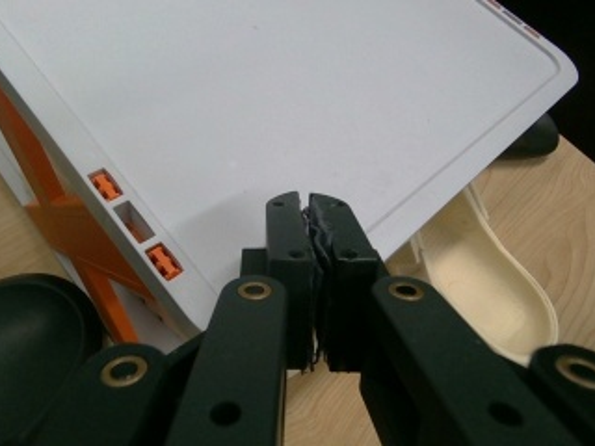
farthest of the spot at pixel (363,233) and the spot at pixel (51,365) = spot at pixel (51,365)
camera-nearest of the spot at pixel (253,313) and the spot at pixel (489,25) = spot at pixel (253,313)
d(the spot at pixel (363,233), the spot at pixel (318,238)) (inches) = 0.4
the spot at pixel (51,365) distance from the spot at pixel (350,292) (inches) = 7.6
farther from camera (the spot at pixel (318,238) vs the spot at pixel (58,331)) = spot at pixel (58,331)
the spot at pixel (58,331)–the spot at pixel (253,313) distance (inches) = 7.5
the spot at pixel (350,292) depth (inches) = 3.1
